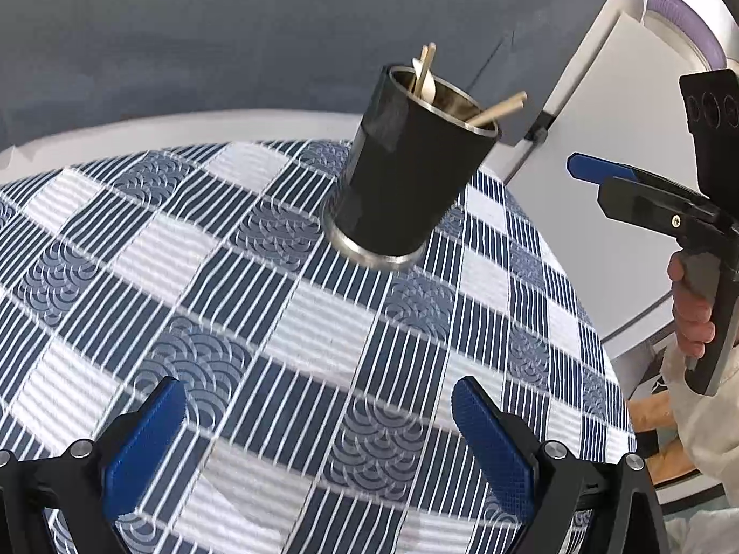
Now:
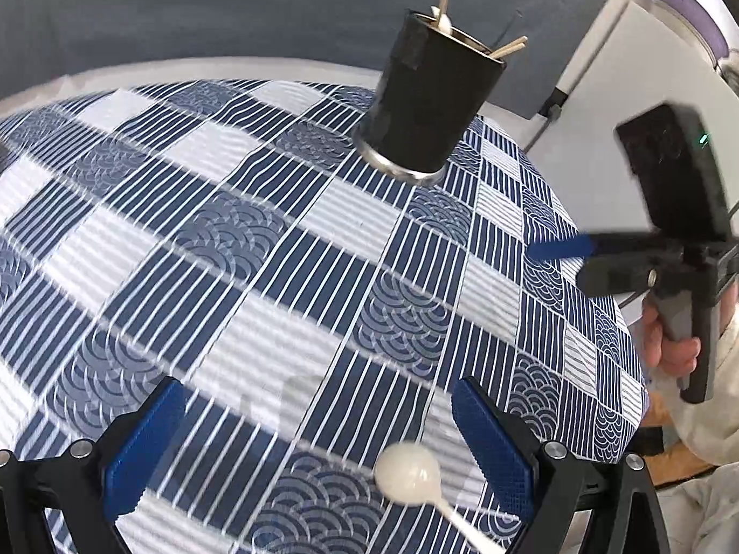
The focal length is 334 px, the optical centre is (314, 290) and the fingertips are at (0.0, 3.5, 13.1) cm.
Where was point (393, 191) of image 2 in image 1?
[367, 287]
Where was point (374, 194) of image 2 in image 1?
[346, 296]
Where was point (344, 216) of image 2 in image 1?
[311, 333]
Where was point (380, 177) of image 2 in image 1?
[353, 270]
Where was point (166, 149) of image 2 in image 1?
[116, 257]
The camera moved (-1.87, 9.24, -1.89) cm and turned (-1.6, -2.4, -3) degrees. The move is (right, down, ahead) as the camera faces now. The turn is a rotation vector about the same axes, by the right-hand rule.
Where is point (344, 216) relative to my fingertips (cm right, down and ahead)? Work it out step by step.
Same point in image 1: (311, 333)
Lens distortion: small
Corrected for the turn = (311, 333) rotated by (1.6, 2.4, 3) degrees = (323, 324)
Parallax in y = 324 - 216 = 108 px
Pixels from centre = 324 - 290 = 34 px
Depth = (focal length × move down - pixels from centre × move ahead) / parallax = (334 × 9.24 - 34 × (-1.89)) / 108 = (3086.16 - (-64.26)) / 108 = 3150.42 / 108 = 29.2 cm
Right of the camera ≈ 2.7 cm
Down from the camera ≈ -6.6 cm
Offset = (right, down, depth) - fingertips = (2.7, -6.6, 29.2) - (0.0, 3.5, 13.1) = (2.7, -10.1, 16.1) cm
Between the fingers? no
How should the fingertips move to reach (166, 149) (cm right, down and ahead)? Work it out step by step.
Same point in image 1: (116, 257)
Lens distortion: too large to triangulate
Depth ≈ 28.1 cm
Right of the camera ≈ -14.4 cm
Down from the camera ≈ -13.8 cm
Offset = (right, down, depth) - fingertips = (-14.4, -13.8, 28.1) - (0.0, 3.5, 13.1) = (-14.4, -17.3, 15.0) cm
Between the fingers? no
